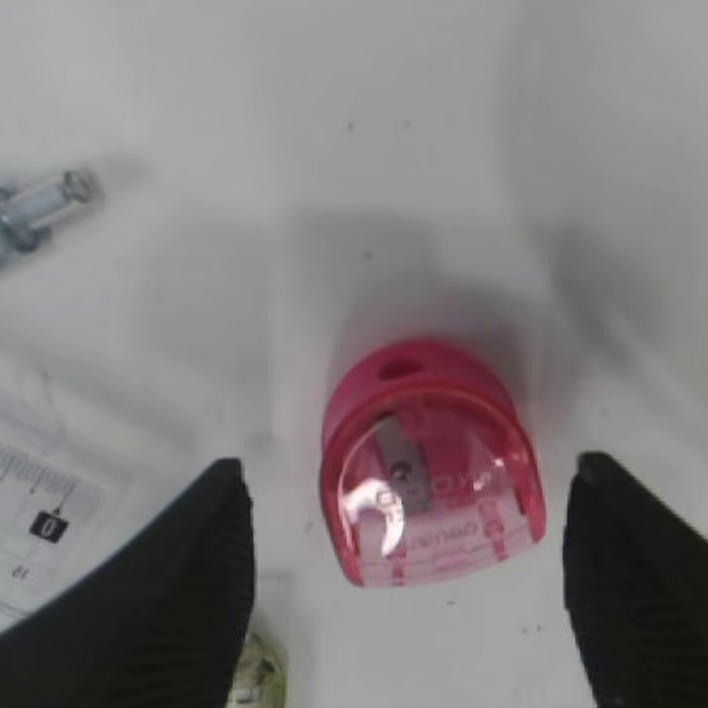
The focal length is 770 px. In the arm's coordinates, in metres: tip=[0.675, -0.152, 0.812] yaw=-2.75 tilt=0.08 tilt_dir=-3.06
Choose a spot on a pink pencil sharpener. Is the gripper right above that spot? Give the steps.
Pink pencil sharpener: at (430, 472)
Where the gripper would land: (405, 470)
Gap right in the picture ≈ 0.004 m
Gap up in the picture ≈ -0.001 m
Picture right, in the arm's axes = (cos(yaw), sin(yaw)) = (cos(-2.75), sin(-2.75)) = (-0.924, -0.382)
Picture up, in the arm's axes = (-sin(yaw), cos(yaw)) = (0.382, -0.924)
Move = gap right × picture right + gap up × picture up = 0.004 × (-0.924, -0.382) + (-0.001) × (0.382, -0.924) = (-0.004, -0.001) m
Goal = tip + move = (0.675, -0.152) + (-0.004, -0.001) = (0.671, -0.153) m
Length of the move = √((-0.004)² + (-0.001)²) = 0.004 m
Lined up (within 0.02 m)? 0.004 < 0.02, so yes
